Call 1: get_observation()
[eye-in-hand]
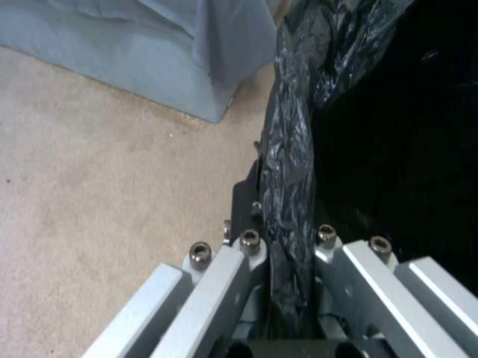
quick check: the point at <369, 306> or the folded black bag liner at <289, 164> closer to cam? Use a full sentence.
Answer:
The point at <369, 306> and the folded black bag liner at <289, 164> differ in depth, and the closer of them is the point at <369, 306>.
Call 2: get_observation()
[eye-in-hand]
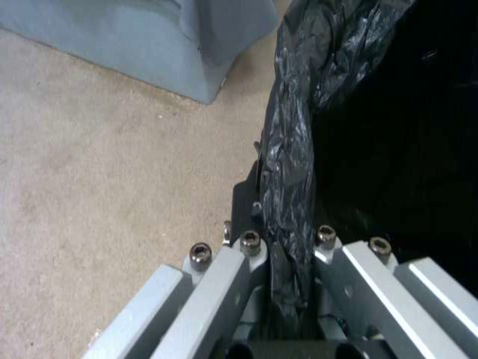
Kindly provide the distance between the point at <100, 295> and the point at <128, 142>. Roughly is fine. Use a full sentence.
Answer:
Measured point to point, the point at <100, 295> and the point at <128, 142> are 237 mm apart.
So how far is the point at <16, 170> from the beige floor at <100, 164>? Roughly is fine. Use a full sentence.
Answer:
distance from the point at <16, 170> to the beige floor at <100, 164> is roughly 181 mm
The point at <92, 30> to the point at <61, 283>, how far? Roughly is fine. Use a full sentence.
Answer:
Measured in 3D, the distance from the point at <92, 30> to the point at <61, 283> is 406 mm.
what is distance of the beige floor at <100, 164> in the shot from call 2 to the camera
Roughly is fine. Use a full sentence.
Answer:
Measured from the camera, the beige floor at <100, 164> in the shot from call 2 is 503 mm away.
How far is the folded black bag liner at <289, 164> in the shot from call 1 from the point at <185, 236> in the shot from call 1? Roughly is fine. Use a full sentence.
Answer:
The distance from the folded black bag liner at <289, 164> in the shot from call 1 to the point at <185, 236> in the shot from call 1 is 382 mm.
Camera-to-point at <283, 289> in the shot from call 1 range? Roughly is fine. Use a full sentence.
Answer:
The distance between the lens and the point at <283, 289> in the shot from call 1 is 101 mm.
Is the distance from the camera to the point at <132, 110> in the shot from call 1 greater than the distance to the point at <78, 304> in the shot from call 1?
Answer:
Yes
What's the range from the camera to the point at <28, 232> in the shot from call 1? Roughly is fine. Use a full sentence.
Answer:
Relative to the camera, the point at <28, 232> in the shot from call 1 sits at a depth of 495 mm.
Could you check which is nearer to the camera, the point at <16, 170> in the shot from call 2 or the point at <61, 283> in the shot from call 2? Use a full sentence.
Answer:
In the comparison between the point at <16, 170> in the shot from call 2 and the point at <61, 283> in the shot from call 2, the closer to the camera is the point at <61, 283> in the shot from call 2.
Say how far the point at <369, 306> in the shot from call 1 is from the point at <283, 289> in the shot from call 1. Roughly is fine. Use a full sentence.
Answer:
The distance of the point at <369, 306> in the shot from call 1 from the point at <283, 289> in the shot from call 1 is about 33 mm.
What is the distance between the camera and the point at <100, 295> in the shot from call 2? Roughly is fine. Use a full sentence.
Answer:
The point at <100, 295> in the shot from call 2 is at a depth of 395 mm.
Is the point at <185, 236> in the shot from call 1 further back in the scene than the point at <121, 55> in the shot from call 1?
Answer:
No
